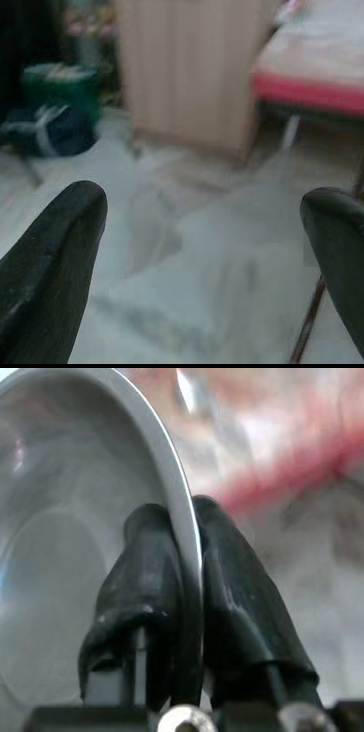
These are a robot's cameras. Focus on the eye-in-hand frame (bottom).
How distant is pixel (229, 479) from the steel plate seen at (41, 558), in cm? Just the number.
11.9
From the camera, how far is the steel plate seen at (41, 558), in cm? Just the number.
15.4
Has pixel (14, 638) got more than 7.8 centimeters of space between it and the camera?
yep
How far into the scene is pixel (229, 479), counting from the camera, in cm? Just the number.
19.3
